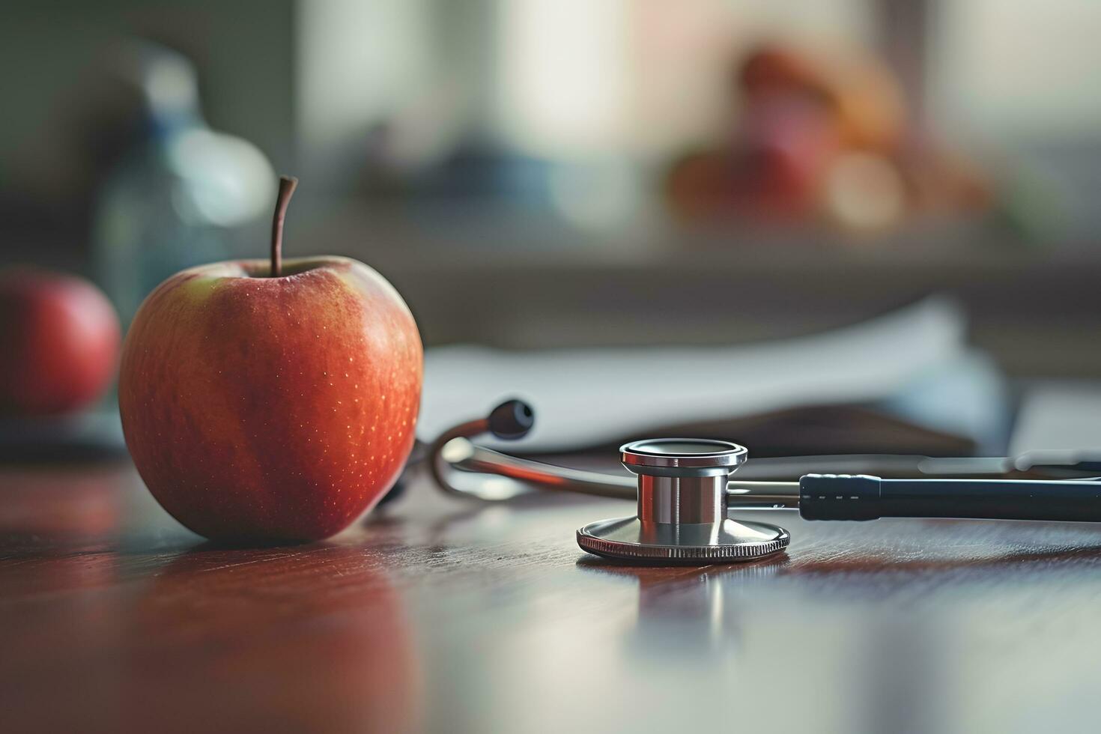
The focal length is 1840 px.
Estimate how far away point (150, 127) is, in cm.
87.8
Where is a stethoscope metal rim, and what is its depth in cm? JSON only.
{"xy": [683, 541], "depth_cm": 42.5}
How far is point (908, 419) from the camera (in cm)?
59.1
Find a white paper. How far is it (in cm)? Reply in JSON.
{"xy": [686, 377], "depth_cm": 74.3}
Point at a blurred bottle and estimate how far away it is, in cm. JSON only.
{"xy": [172, 185], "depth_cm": 85.1}
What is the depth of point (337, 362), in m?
0.433
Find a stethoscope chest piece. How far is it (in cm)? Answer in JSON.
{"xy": [681, 508], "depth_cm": 43.0}
